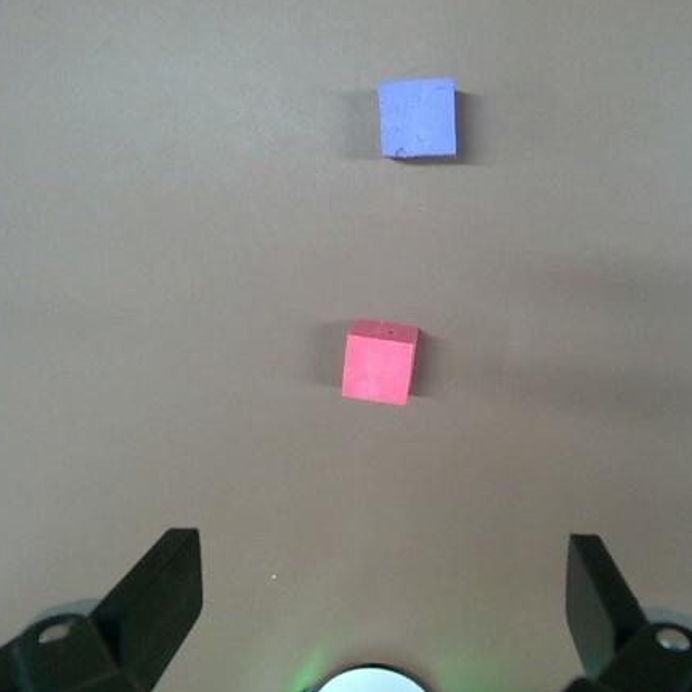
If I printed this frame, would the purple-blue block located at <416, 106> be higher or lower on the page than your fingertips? higher
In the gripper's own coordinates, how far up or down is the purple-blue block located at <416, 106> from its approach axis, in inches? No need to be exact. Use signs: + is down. -8
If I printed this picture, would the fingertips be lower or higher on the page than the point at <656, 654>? higher
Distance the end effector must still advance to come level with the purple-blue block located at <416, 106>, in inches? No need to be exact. 14
